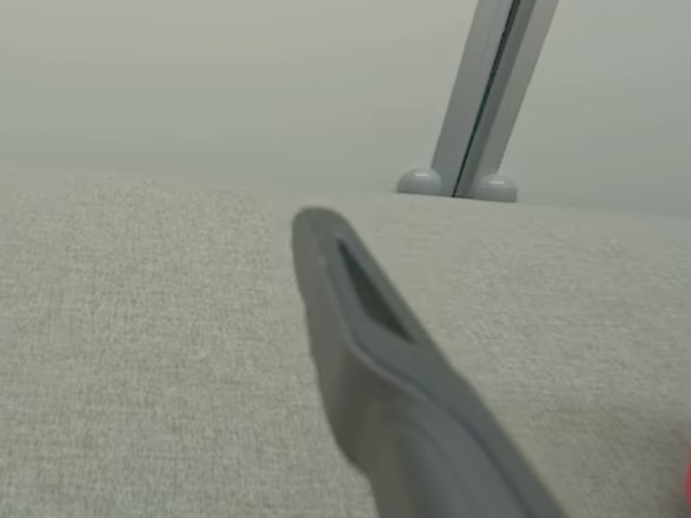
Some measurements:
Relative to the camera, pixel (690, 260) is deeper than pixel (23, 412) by 7.8 in.
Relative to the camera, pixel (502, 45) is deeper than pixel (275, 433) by 18.2 in.
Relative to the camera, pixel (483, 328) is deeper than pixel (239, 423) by 3.0 in.
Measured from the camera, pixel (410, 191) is 31.0 in away.
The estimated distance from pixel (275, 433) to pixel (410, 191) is 21.3 in.
